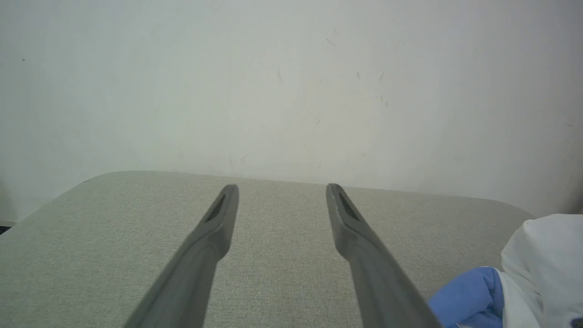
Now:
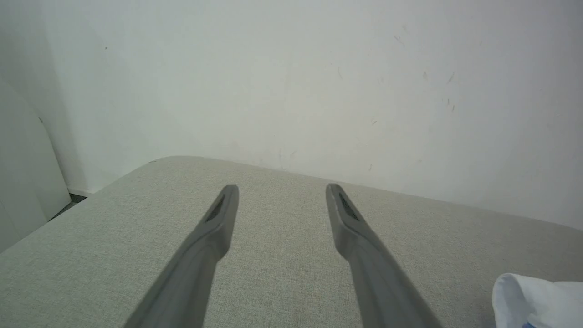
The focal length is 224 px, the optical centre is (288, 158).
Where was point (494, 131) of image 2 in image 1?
[423, 122]
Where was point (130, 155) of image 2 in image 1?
[62, 175]
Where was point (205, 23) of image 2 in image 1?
[135, 28]
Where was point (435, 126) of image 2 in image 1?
[372, 122]
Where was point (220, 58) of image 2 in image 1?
[156, 65]
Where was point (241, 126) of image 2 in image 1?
[185, 135]
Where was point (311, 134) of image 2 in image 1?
[259, 137]
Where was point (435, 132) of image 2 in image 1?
[373, 127]
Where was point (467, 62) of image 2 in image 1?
[394, 62]
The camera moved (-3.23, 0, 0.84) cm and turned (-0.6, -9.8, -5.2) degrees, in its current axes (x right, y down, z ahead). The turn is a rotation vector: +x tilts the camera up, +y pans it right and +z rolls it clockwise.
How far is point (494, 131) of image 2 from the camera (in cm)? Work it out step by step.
Match in image 1: (423, 122)
Lens distortion: too large to triangulate
Depth by eye ≈ 55.8 cm
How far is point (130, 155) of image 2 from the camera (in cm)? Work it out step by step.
Match in image 1: (62, 175)
Lens distortion: too large to triangulate
Depth by eye ≈ 77.8 cm
